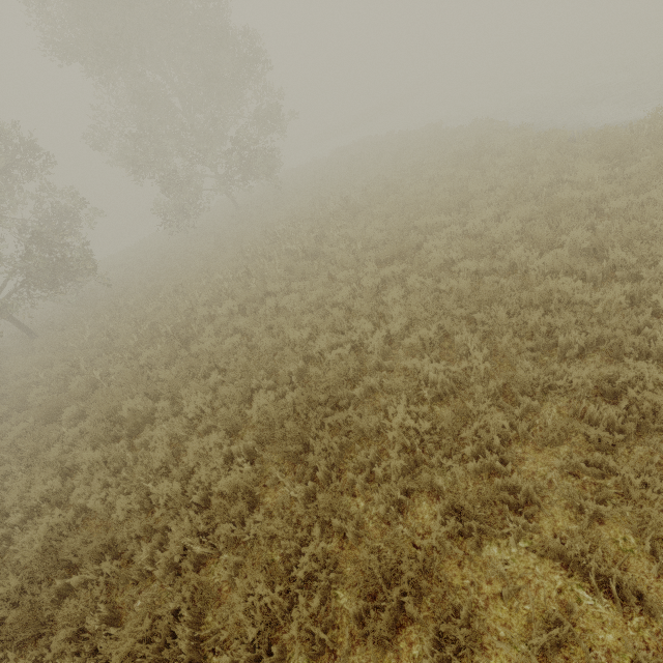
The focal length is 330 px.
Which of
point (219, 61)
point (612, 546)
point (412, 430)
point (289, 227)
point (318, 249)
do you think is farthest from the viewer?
point (219, 61)

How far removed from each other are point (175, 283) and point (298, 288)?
8.04 m

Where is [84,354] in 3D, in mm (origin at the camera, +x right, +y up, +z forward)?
(-8944, -844, 12000)

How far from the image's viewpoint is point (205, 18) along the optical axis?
17.2 metres

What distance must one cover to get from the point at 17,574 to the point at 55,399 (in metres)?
5.25

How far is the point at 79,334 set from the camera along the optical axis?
44.9 ft

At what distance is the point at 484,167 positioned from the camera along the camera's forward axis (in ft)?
39.7

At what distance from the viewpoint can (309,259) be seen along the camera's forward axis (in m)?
11.2

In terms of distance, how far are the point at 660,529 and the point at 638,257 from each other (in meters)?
4.53

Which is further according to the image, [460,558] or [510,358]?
[510,358]

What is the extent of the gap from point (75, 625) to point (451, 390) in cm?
585

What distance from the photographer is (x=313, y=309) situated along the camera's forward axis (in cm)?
855

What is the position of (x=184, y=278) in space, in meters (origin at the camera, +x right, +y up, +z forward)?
(-6.35, 2.31, 14.36)

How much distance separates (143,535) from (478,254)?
821 centimetres

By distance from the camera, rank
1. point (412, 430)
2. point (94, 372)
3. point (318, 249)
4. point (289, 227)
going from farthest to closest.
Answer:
point (289, 227), point (318, 249), point (94, 372), point (412, 430)

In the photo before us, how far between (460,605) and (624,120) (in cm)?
1545

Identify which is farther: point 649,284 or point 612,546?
point 649,284

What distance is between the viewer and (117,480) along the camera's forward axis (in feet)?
20.5

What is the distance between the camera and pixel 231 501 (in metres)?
4.68

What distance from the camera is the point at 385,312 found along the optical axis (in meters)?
6.84

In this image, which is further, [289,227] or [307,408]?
[289,227]

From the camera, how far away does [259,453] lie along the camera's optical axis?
18.3 feet
